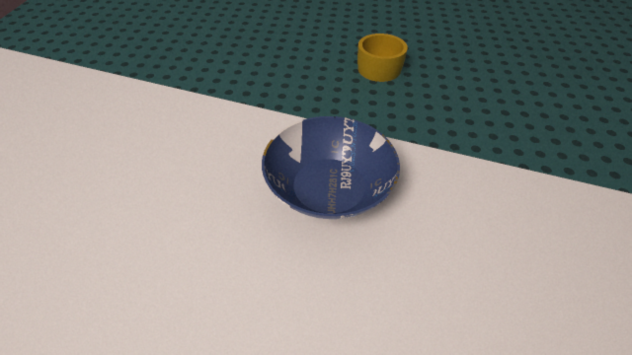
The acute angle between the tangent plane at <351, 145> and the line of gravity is 41 deg.
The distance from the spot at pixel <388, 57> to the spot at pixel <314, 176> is 14 cm.
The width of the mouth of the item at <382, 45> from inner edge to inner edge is 4 cm.
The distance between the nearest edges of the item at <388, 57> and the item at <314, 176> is 10 cm.
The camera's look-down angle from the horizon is 48 deg.
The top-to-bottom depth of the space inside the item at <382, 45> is 2 cm.
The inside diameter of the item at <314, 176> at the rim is 9 cm.
